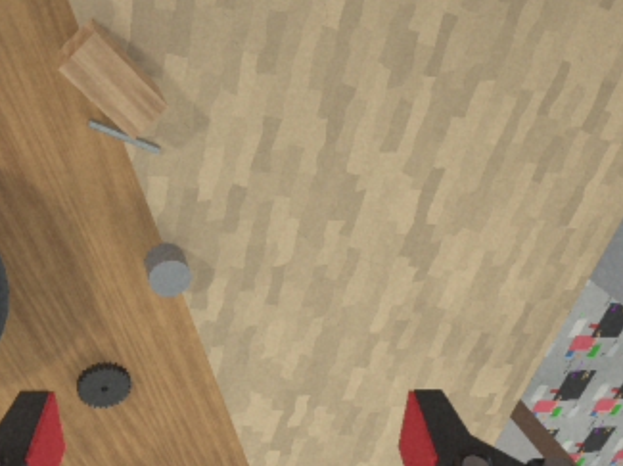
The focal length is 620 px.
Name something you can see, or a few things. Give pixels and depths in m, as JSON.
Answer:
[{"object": "gear", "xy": [104, 384], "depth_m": 0.463}, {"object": "block", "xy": [110, 79], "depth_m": 0.329}, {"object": "cap", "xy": [167, 269], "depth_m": 0.415}]

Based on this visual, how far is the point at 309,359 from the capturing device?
53.7 cm

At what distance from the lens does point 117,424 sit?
49.9 centimetres

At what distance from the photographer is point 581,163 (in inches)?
20.90

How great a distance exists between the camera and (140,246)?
0.43m

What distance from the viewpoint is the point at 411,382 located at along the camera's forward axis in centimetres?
59.7

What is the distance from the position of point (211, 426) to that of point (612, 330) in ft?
6.56

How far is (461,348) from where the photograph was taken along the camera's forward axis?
1.955 ft

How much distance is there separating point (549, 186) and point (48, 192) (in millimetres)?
388

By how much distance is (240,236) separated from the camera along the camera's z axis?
452mm

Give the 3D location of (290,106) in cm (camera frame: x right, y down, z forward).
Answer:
(-1.5, -8.3, 41.6)

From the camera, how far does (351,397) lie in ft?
1.90

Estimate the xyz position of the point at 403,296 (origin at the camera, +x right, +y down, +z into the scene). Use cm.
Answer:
(7.6, 5.5, 53.7)
